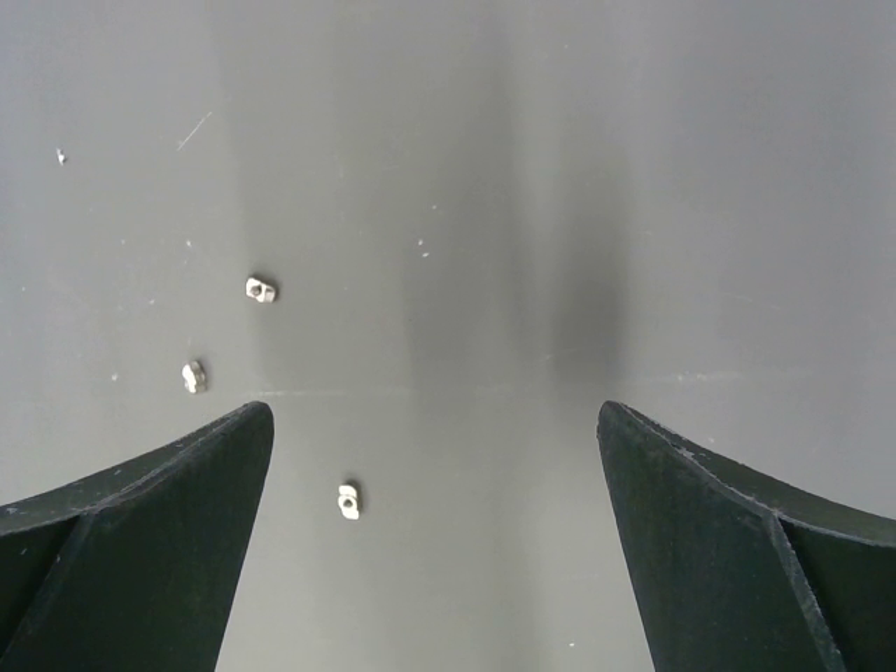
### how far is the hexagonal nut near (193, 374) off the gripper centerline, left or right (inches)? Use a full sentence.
The lateral move that lines the hand up with the hexagonal nut near (193, 374) is 4.6 inches left.

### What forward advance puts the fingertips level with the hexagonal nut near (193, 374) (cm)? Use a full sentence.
The axial distance from the jaws to the hexagonal nut near (193, 374) is 7.3 centimeters.

